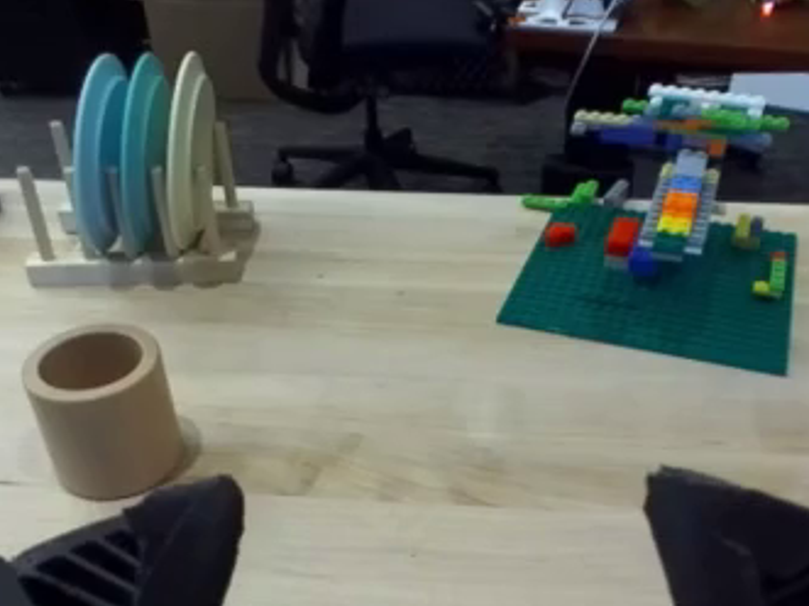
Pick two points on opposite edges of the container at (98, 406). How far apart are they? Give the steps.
Actual size ≈ 5.6 cm
Edge pixels: (42, 434), (168, 390)
Apparent size = √((168 - 42)² + (434 - 390)²) = 133 px
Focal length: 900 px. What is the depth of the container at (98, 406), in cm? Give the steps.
Distance = focal length × actual size / apparent size = 900 × 5.6 / 133 = 37.9 cm
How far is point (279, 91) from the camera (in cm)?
206.3
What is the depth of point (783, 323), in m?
0.512
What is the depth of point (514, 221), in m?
0.612
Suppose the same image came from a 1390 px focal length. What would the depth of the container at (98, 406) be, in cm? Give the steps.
Distance = focal length × actual size / apparent size = 1390 × 5.6 / 133 = 58.5 cm
